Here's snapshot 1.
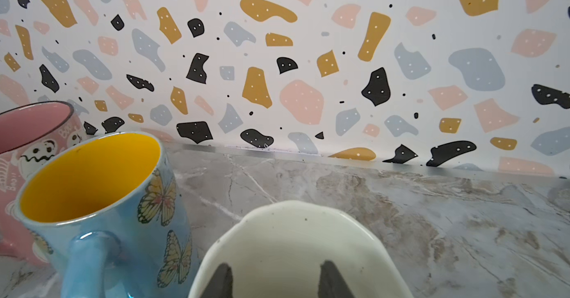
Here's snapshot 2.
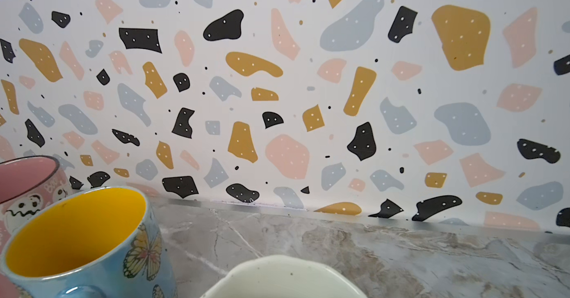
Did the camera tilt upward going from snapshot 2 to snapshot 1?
No

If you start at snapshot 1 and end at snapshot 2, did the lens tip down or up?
Up

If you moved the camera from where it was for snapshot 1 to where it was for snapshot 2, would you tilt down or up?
Up

